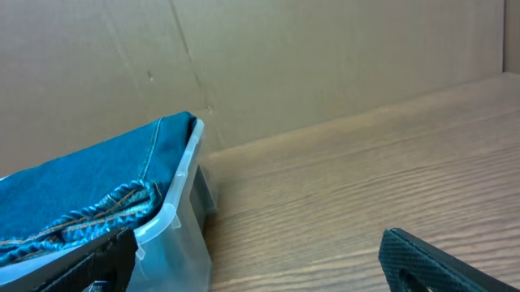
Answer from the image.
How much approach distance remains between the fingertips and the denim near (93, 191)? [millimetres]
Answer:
194
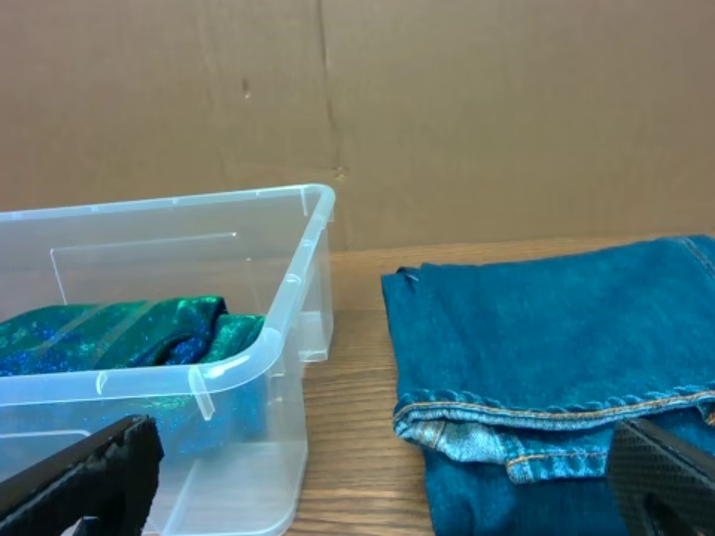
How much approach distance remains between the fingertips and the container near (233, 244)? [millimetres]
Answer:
357
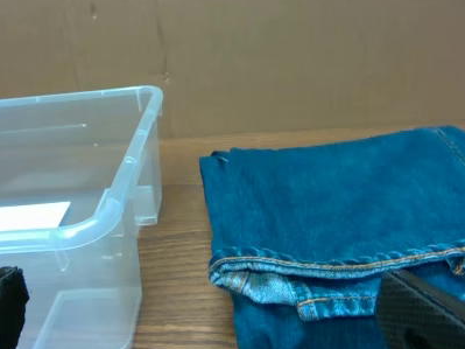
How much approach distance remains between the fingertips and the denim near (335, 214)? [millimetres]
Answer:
211
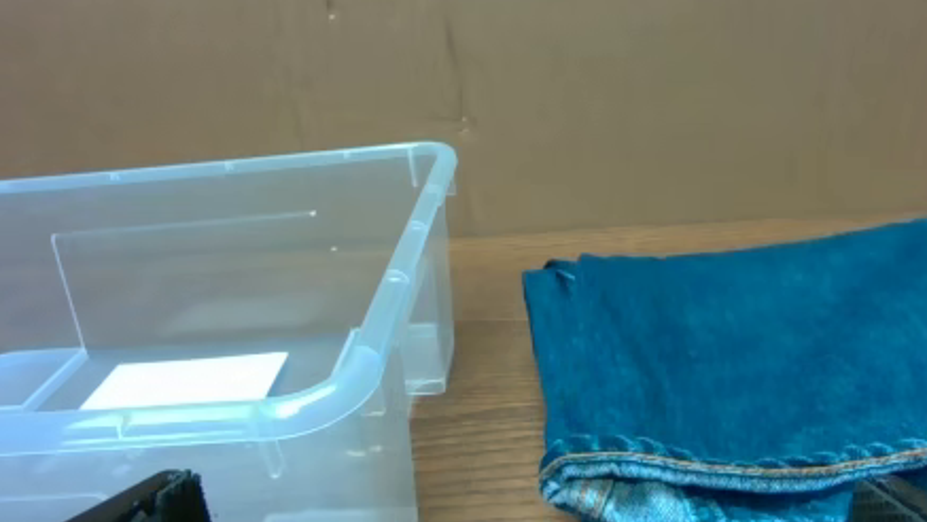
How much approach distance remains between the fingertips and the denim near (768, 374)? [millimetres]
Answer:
212
